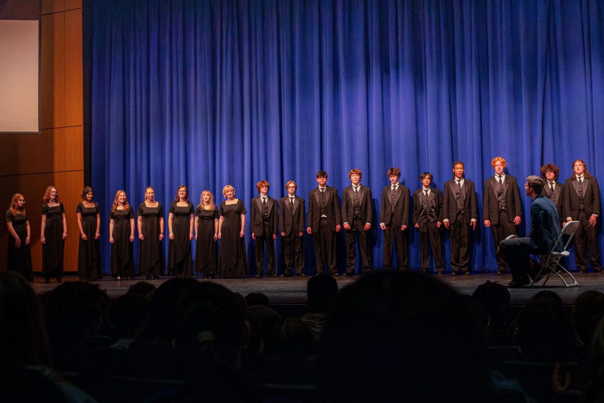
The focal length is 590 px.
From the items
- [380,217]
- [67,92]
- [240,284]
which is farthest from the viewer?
[67,92]

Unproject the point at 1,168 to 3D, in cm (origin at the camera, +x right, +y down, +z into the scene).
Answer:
(-634, -71, 1239)

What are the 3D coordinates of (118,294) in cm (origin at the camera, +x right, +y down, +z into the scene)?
(-207, 105, 664)

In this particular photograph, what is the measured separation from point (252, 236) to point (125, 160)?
3518 millimetres

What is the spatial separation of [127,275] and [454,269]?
564 centimetres

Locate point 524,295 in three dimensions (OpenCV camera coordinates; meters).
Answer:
(2.02, 0.85, 5.33)

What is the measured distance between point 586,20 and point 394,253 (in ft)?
16.5

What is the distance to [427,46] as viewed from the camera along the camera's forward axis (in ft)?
34.2

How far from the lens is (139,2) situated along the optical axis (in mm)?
12008

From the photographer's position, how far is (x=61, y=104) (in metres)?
12.2

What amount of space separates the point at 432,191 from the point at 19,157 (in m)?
8.51

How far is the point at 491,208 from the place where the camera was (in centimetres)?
955

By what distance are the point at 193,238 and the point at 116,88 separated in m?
3.68

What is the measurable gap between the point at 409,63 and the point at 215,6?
4.05 metres

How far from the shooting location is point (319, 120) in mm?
10977

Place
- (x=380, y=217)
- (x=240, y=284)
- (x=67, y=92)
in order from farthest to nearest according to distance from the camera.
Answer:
(x=67, y=92) > (x=380, y=217) > (x=240, y=284)

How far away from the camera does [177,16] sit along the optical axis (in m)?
11.8

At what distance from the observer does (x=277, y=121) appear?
440 inches

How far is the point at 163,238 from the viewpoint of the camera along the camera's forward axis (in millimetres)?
11422

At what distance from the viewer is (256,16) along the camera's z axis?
11.4 meters

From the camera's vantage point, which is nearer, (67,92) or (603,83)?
(603,83)

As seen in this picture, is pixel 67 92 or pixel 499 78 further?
pixel 67 92

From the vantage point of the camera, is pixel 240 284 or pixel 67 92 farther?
pixel 67 92
